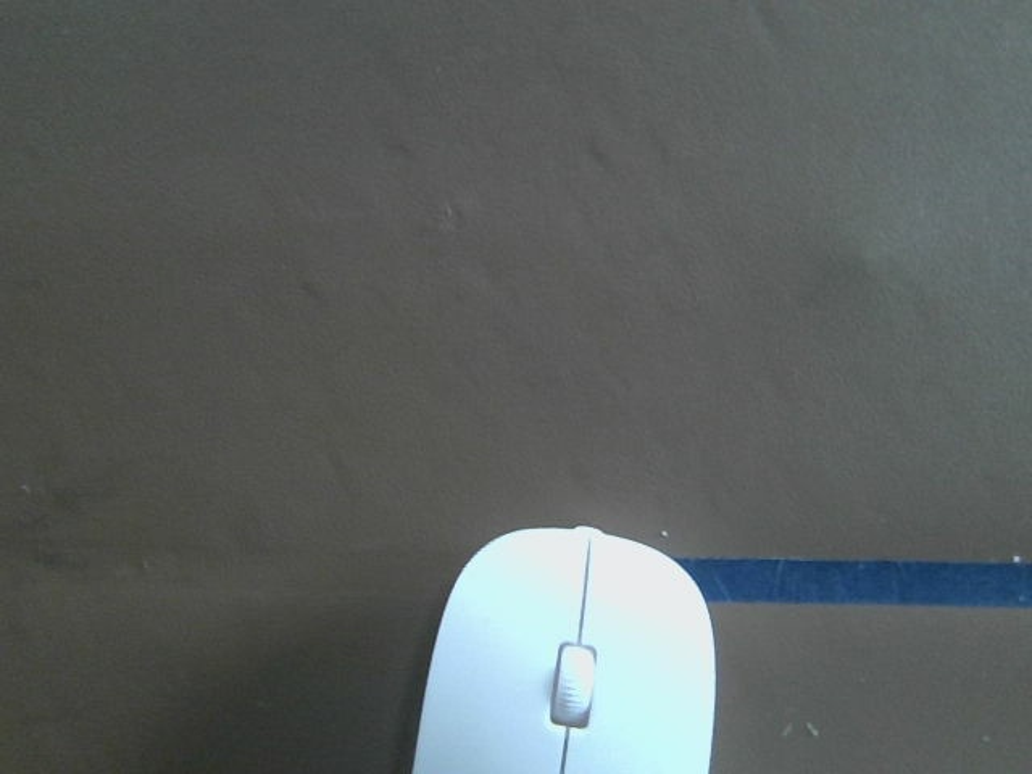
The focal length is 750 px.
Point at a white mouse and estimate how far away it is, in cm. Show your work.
Pixel: (571, 665)
Edge pixels: (434, 650), (713, 650)
Span in pixels = 713 − 434 = 279 px
True span ≈ 5.3 cm
Depth = focal length × true span / span in pixels = 750 × 5.3 / 279 = 14.2 cm
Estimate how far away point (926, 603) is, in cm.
16.2
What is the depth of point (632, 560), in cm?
14.5
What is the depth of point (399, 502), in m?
0.17
